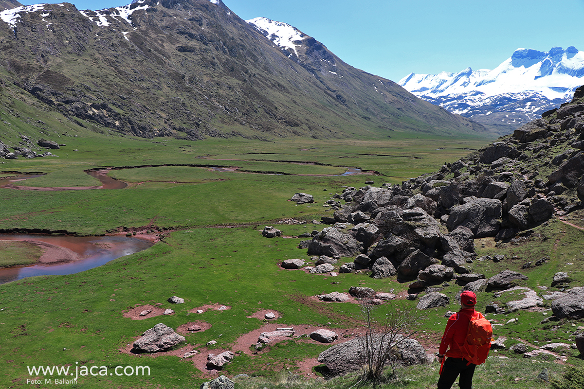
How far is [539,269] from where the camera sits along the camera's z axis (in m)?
32.8

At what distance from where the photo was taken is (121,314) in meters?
33.6

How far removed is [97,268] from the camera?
154 ft

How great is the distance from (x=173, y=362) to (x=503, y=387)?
22.8 meters

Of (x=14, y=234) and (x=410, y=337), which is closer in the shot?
(x=410, y=337)

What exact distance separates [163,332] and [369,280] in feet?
82.2

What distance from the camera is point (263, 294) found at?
38.5 metres

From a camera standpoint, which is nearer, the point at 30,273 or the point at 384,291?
the point at 384,291

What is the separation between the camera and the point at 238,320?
1288 inches

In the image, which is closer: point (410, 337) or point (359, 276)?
point (410, 337)

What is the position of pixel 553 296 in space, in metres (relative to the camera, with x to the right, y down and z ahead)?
(21.78, 8.53, 26.69)

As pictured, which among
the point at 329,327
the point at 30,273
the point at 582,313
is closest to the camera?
the point at 582,313

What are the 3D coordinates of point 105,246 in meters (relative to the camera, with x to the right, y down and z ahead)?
(-33.81, 9.39, 58.06)

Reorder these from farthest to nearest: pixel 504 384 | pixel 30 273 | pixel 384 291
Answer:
pixel 30 273
pixel 384 291
pixel 504 384

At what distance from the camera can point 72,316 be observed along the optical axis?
32.5 m

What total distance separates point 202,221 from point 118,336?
44865mm

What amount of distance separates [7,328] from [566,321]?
46376 mm

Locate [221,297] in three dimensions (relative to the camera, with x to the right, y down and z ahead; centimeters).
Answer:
(-838, 1218, 3794)

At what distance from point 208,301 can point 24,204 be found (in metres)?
68.4

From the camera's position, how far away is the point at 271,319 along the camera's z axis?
33.0m

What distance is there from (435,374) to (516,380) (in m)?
4.02

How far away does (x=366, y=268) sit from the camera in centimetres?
4534

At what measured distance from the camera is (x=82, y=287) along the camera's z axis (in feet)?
131
